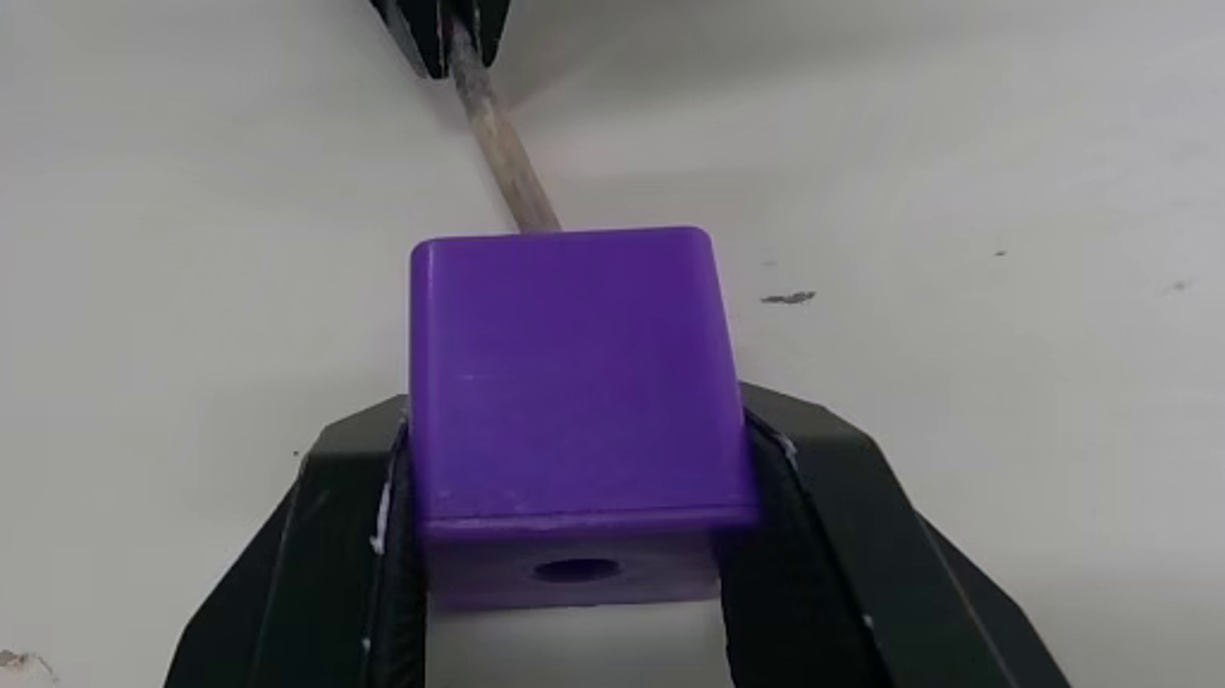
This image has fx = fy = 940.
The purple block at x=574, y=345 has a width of 2.8 centimetres.
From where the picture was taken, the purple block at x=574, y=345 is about 8.3 centimetres away.
